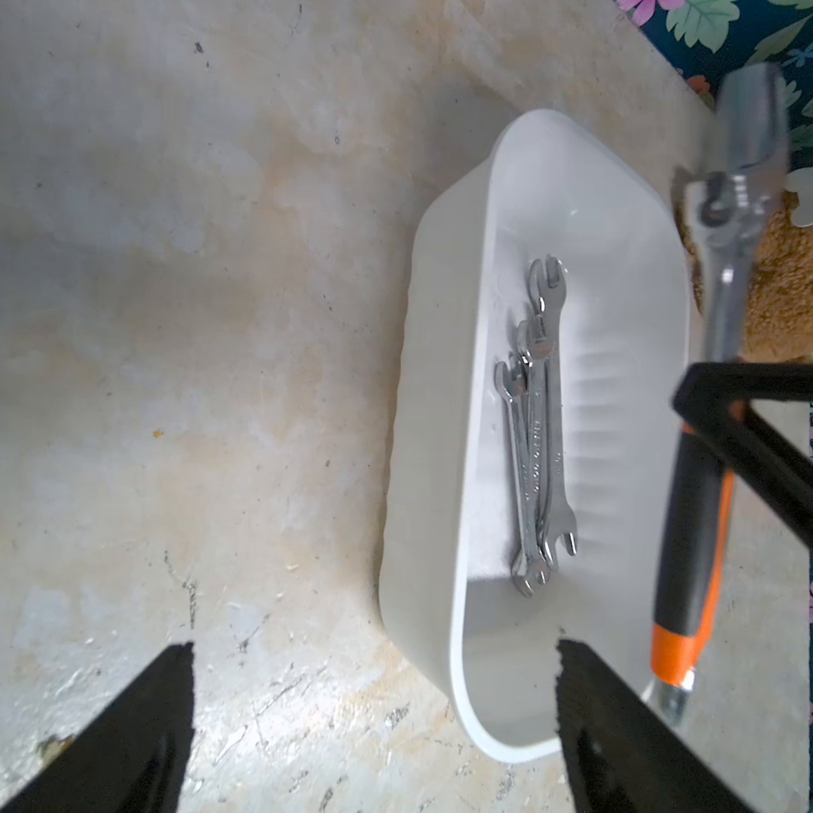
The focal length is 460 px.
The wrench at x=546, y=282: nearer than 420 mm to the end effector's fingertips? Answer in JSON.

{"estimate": true}

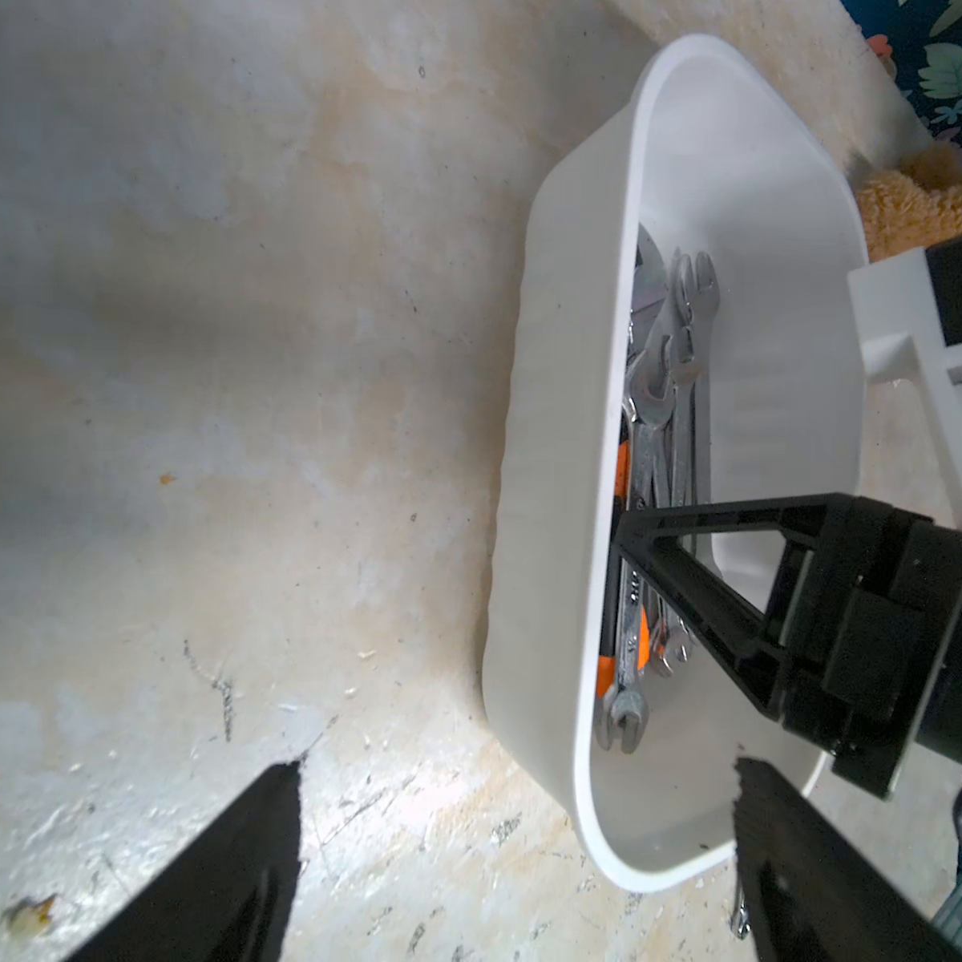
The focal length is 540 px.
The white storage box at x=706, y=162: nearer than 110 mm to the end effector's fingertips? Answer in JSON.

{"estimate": false}

